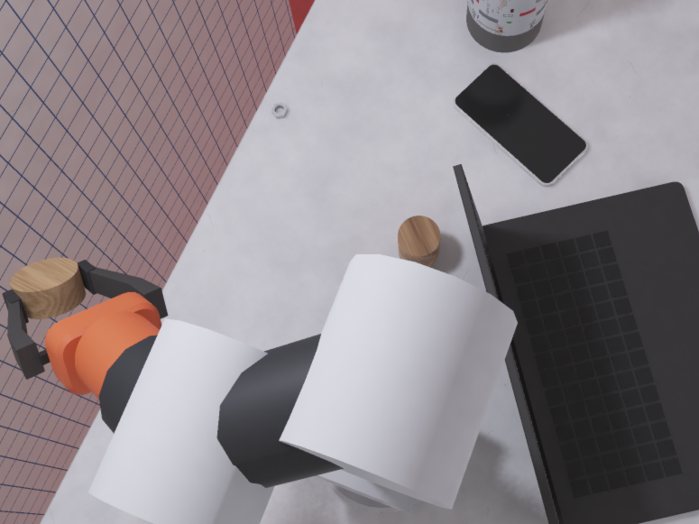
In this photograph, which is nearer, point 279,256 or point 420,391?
point 420,391

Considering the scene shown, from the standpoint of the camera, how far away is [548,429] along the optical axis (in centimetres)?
102.8

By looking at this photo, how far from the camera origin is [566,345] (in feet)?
3.444

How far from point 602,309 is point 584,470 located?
6.64 inches

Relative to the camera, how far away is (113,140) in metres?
1.290

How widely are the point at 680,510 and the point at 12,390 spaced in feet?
2.745

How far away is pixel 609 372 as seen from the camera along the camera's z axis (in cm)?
103.9

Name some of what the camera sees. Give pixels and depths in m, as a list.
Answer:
- phone (519,124): 1.124 m
- laptop (607,353): 1.045 m
- cylinder (418,240): 1.048 m

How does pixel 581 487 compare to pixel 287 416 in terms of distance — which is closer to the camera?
pixel 287 416

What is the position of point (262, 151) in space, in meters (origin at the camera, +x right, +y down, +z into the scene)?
(-0.099, -0.125, 1.143)

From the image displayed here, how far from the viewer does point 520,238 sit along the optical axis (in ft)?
3.558

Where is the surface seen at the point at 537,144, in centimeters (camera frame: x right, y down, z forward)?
(20.9, -13.1, 111.6)

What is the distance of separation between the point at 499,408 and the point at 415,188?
26.0 centimetres

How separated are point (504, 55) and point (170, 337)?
686 millimetres

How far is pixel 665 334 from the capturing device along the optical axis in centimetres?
104.7

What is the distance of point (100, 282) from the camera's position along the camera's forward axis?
813mm

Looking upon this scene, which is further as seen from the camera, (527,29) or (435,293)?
(527,29)

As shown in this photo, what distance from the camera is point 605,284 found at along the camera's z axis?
106.5 cm
